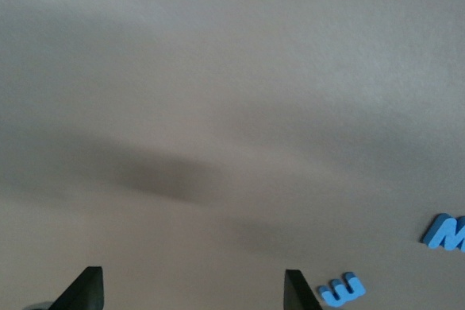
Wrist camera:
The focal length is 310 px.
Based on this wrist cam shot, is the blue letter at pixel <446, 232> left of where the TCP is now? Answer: no
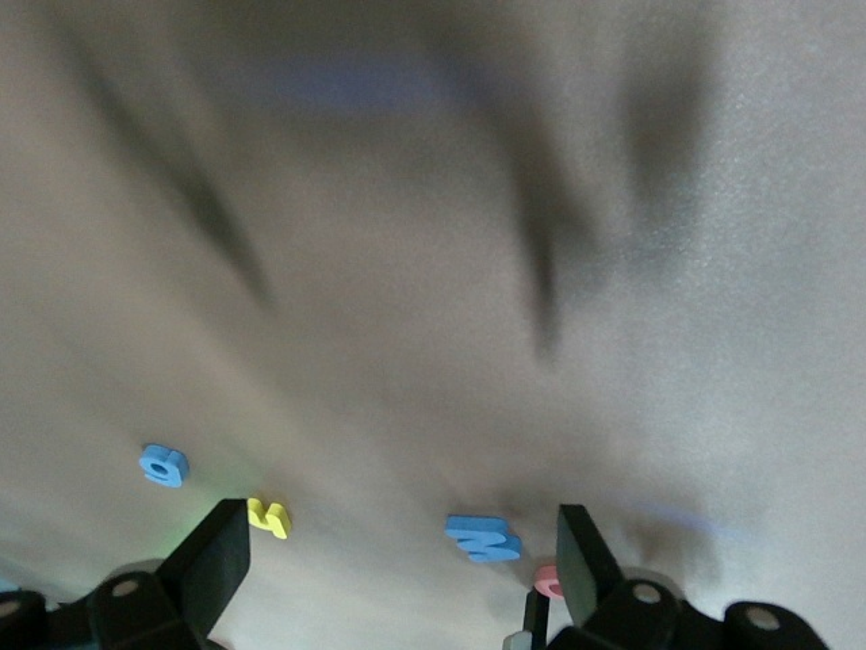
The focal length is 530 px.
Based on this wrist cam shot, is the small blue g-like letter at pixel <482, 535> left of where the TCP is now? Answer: no
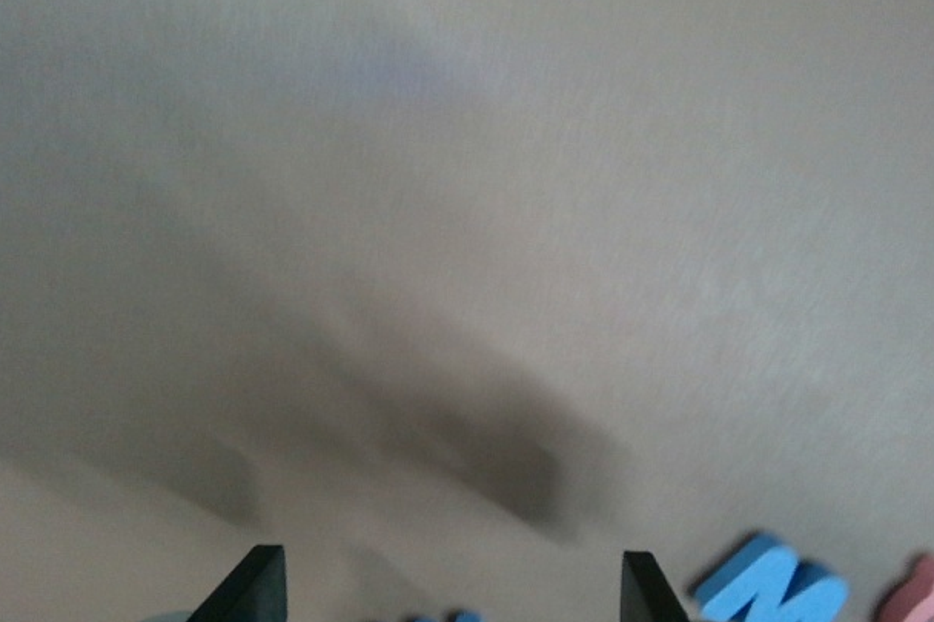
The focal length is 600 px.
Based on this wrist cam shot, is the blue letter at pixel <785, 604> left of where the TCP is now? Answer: no
